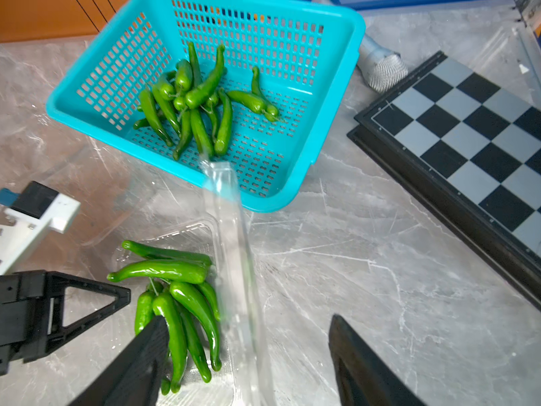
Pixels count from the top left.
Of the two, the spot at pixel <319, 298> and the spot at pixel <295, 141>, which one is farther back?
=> spot at pixel <295, 141>
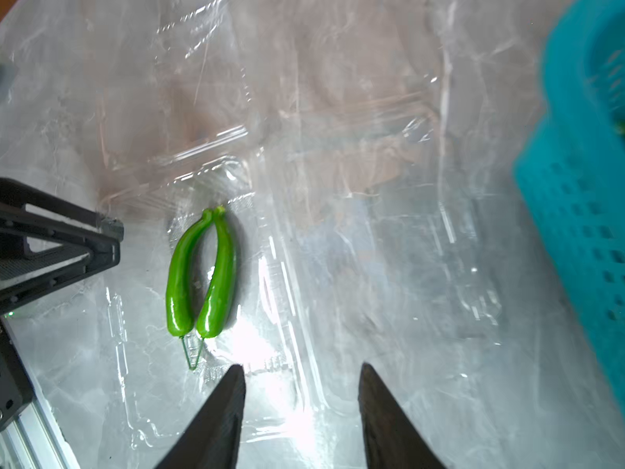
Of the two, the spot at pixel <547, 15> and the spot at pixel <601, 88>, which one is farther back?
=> spot at pixel <547, 15>
